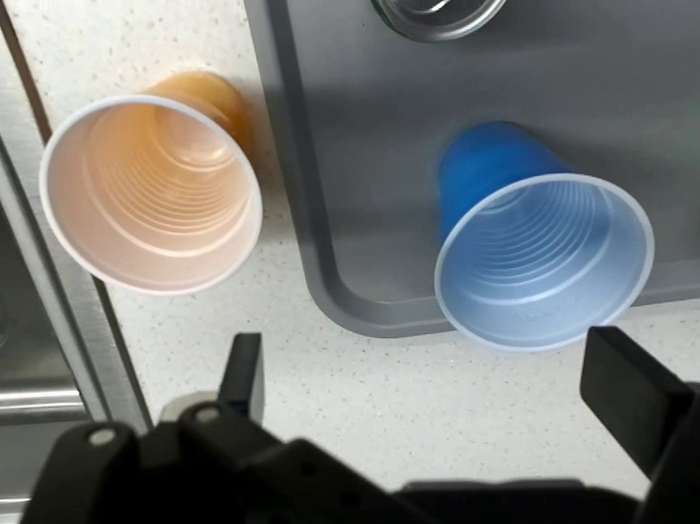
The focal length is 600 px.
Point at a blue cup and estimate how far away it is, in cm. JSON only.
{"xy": [547, 251], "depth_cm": 32.1}
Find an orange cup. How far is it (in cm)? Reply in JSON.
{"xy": [152, 198], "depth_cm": 32.1}
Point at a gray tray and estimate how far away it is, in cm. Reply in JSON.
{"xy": [655, 86], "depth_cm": 33.3}
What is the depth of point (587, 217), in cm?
29.9
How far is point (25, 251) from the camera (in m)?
0.402
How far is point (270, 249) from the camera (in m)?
0.397
